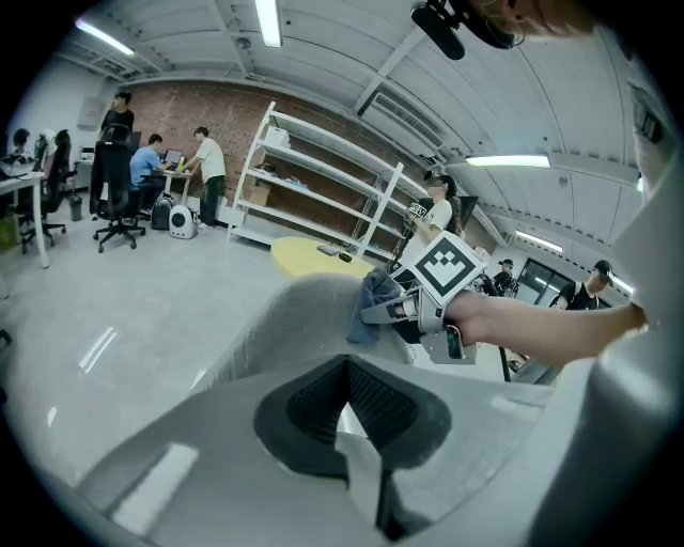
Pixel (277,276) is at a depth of 1.81 m.
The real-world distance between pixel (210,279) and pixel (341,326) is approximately 1.52 m.
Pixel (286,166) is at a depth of 2.26 m.
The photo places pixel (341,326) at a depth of 0.31 m.
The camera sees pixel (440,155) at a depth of 2.26 m.
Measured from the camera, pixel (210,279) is 1.23 m away.
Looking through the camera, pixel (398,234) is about 2.56 m away.
